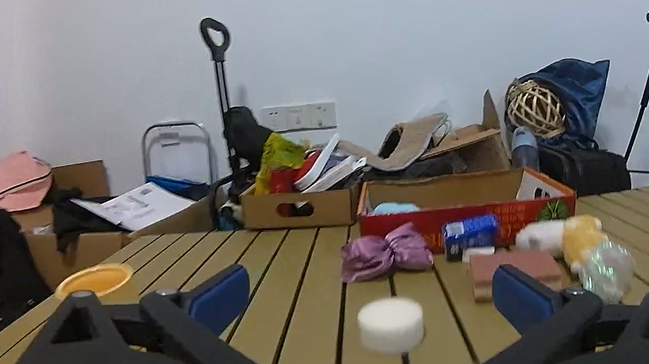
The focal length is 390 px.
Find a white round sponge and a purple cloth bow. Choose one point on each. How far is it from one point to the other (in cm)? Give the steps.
White round sponge: pixel (391, 324), depth: about 32.9 cm
Purple cloth bow: pixel (386, 250), depth: about 48.9 cm
Offset across the image: about 3.6 cm
Depth offset = 48.9 - 32.9 = 16.0 cm
Total distance = sqrt(offset across the image^2 + depth offset^2) = sqrt(3.6^2 + 16.0^2) = 16.4 cm
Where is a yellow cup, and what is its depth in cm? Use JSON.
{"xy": [95, 277], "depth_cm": 35.6}
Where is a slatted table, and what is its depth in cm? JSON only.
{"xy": [290, 268], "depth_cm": 55.1}
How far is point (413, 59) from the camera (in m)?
1.282
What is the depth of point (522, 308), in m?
0.113
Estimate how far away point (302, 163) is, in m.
0.826
